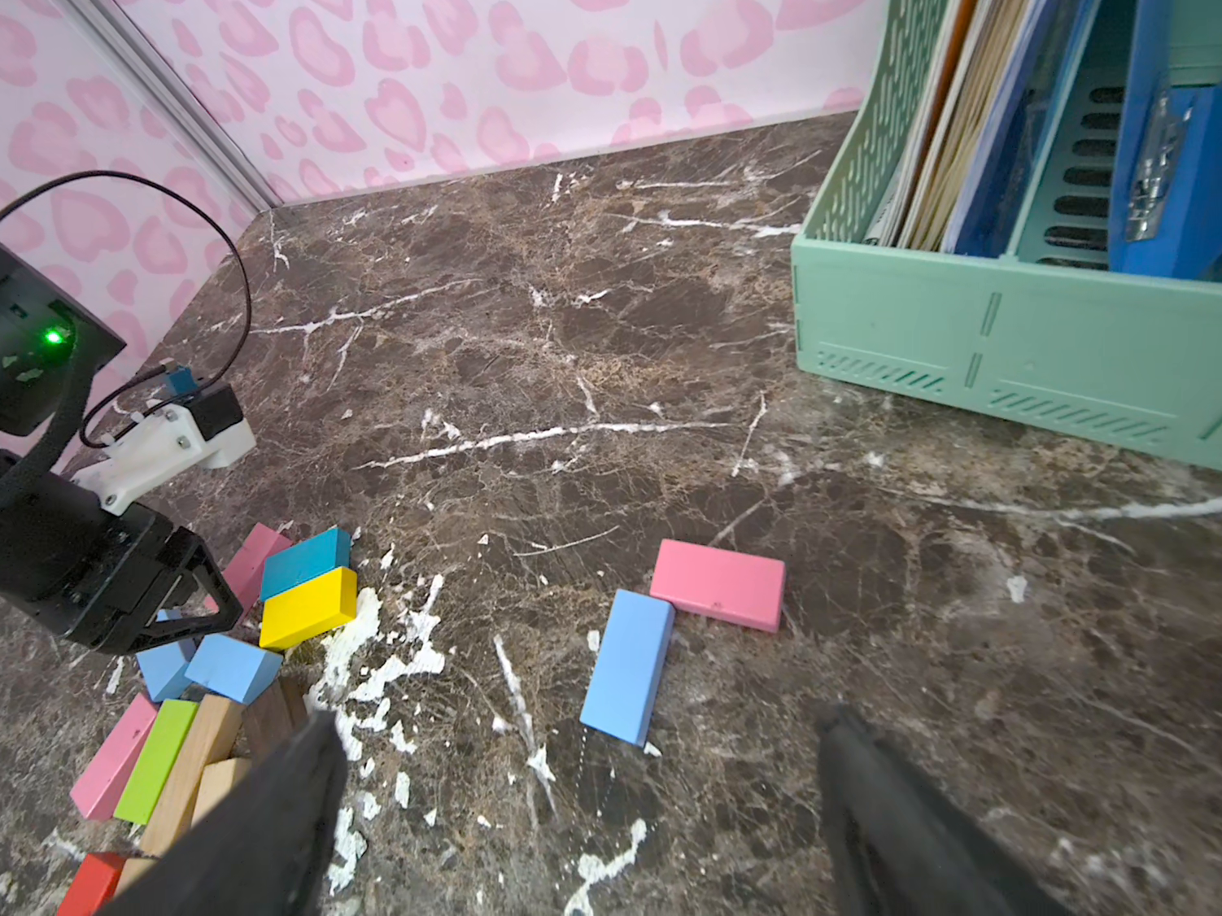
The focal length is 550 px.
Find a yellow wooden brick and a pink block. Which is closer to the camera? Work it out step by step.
Yellow wooden brick: pixel (314, 605), depth ≈ 34.5 cm
Pink block: pixel (726, 585), depth ≈ 26.1 cm
Depths: 26.1 < 34.5
Closer: pink block
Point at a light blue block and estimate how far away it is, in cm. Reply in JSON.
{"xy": [233, 669], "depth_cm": 34.2}
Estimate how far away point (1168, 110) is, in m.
0.285
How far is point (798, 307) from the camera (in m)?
0.285
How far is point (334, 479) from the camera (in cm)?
42.0
